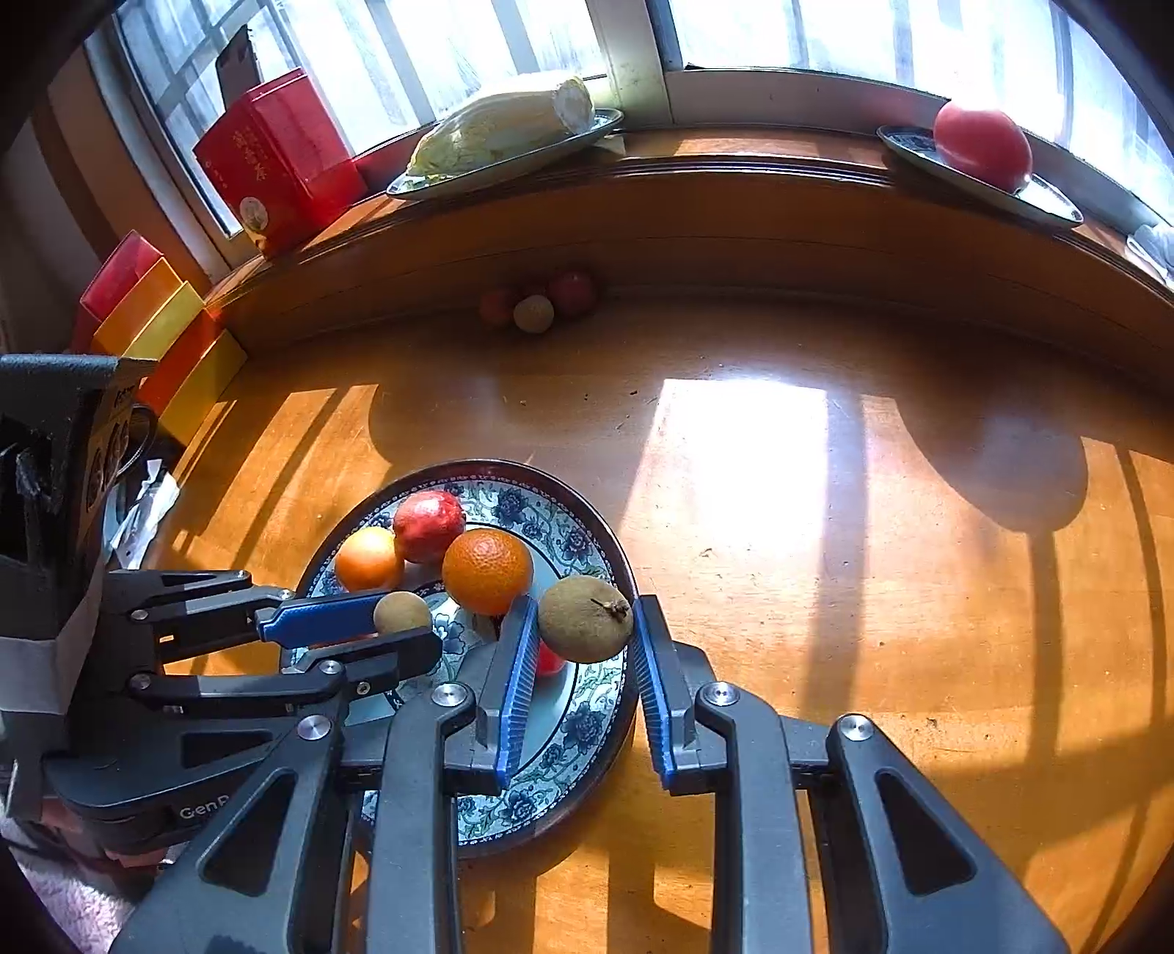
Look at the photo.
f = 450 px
Question: Suppose someone insists the red fruit seen at (x=430, y=518) is not farther from the camera than the small brown fruit seen at (x=585, y=617). Are they wrong or right?
(1) right (2) wrong
Answer: 2

Question: Towing the small brown fruit seen at (x=585, y=617) and the red fruit seen at (x=430, y=518) away from the lens together, is the small brown fruit seen at (x=585, y=617) the trailing one?
(1) no (2) yes
Answer: 2

